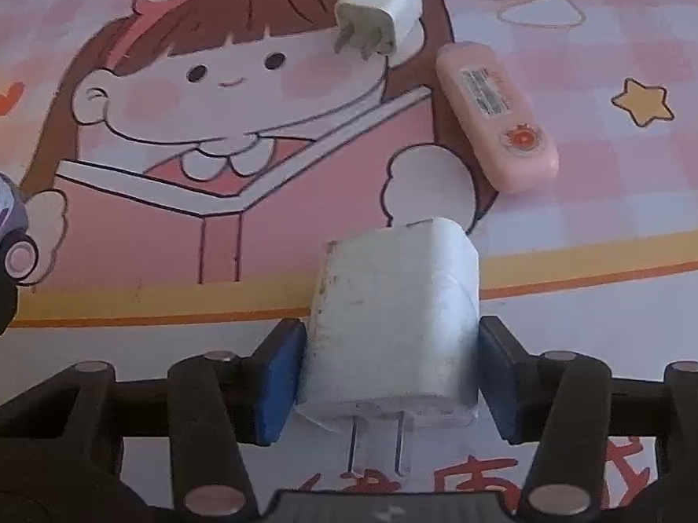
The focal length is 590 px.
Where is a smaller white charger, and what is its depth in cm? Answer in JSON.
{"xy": [380, 11], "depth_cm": 22.8}
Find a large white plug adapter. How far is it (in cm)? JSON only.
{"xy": [391, 321], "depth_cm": 12.8}
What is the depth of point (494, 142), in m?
0.190
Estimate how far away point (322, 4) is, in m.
0.274
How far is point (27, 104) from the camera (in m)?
0.262
